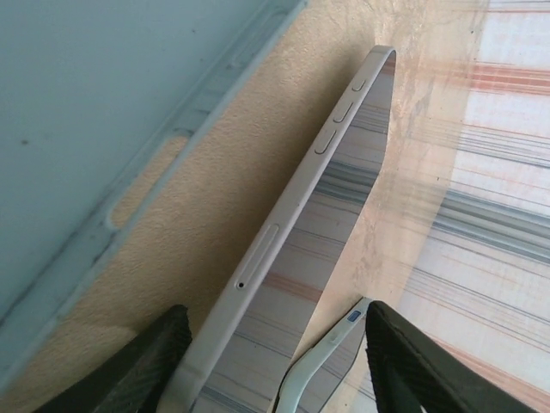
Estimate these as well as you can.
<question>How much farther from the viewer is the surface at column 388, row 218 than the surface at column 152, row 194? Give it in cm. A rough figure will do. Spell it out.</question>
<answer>Twenty-one centimetres.</answer>
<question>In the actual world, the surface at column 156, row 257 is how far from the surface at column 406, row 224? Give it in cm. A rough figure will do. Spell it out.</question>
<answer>Thirty-three centimetres.</answer>
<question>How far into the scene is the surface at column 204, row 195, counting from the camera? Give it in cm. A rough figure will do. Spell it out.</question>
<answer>Nine centimetres.</answer>
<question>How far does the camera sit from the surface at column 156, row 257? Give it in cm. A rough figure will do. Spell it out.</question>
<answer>Eight centimetres.</answer>
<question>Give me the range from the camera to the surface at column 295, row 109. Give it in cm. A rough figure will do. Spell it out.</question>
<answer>Eleven centimetres.</answer>
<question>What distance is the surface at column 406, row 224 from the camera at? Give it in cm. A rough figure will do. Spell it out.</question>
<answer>Thirty-seven centimetres.</answer>
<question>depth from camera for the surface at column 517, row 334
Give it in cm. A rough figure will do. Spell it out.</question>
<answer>Fifty-three centimetres.</answer>
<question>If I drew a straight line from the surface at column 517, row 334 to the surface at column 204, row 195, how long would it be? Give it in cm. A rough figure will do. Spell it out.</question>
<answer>Sixty-four centimetres.</answer>
